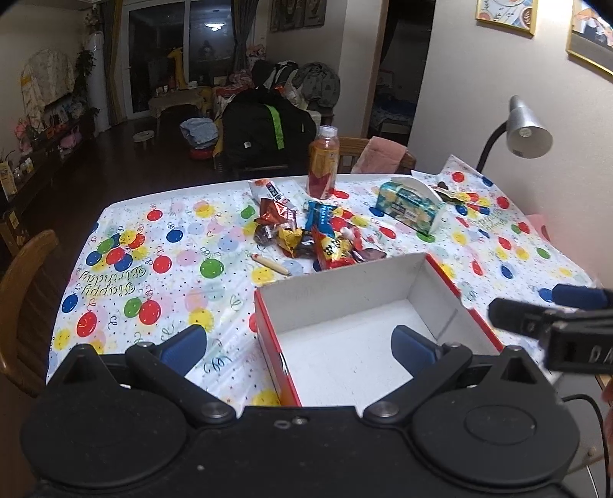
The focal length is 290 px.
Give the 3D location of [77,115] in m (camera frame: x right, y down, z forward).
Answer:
(-3.101, -2.010, 2.660)

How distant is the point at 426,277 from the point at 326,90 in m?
2.04

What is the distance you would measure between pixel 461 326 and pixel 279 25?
4.23 m

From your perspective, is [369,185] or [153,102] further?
[153,102]

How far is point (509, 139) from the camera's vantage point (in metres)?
0.54

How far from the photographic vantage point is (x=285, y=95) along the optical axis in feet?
6.88

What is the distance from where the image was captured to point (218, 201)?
67.7cm

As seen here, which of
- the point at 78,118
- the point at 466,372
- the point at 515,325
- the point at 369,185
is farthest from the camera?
the point at 78,118

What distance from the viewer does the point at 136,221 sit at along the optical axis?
596 mm

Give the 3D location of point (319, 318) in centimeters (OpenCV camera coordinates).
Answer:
(2.8, 8.8, 43.2)

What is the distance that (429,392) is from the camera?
6.5cm

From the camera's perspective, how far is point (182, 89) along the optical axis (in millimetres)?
3363

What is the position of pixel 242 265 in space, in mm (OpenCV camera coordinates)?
(-109, 9, 520)

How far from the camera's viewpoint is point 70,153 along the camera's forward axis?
8.175ft

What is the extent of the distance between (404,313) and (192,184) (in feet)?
6.86

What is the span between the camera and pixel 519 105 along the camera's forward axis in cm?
50.7

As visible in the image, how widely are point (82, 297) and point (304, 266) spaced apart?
43.8cm

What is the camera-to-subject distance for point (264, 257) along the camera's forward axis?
53.9 centimetres

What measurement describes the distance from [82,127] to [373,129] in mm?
4001

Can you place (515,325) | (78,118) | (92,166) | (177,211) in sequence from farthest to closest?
(78,118)
(92,166)
(177,211)
(515,325)

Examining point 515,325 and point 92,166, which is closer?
point 515,325

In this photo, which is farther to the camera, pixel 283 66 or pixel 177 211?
pixel 283 66

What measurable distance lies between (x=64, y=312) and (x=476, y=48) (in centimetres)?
156.6
